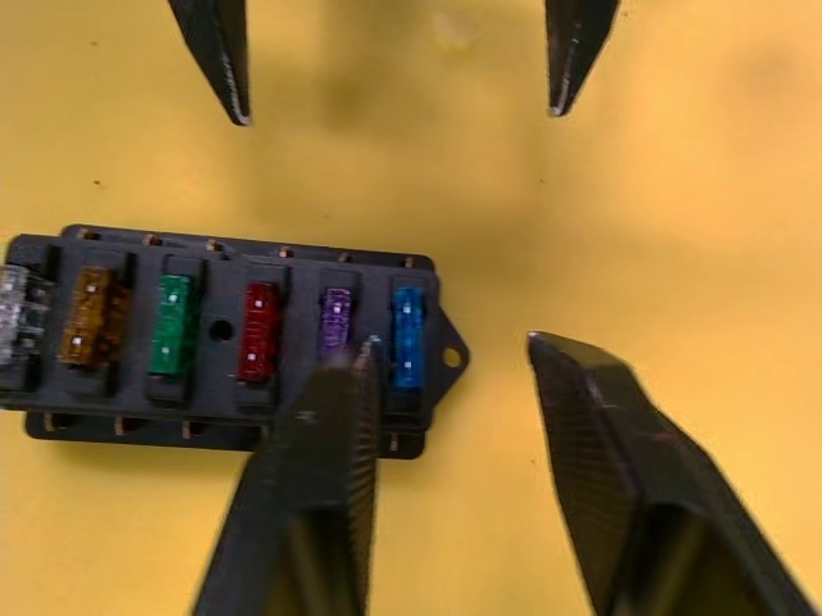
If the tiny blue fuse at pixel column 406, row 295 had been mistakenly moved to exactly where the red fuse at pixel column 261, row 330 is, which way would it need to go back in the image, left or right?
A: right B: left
A
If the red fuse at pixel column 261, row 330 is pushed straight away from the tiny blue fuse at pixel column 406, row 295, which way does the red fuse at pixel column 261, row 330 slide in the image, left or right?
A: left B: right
A
